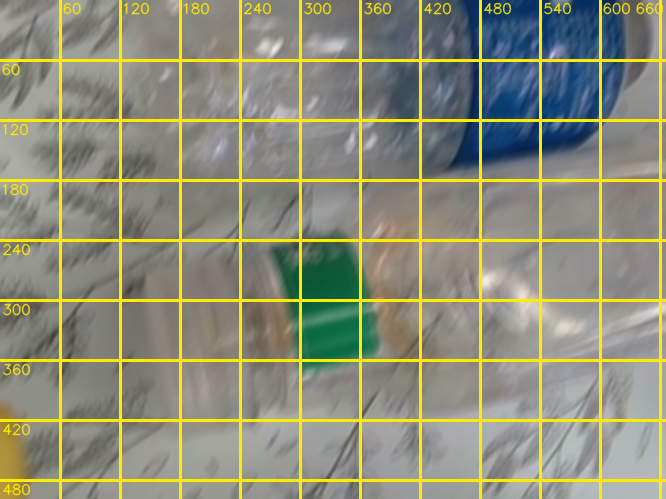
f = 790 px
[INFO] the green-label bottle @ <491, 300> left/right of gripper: right
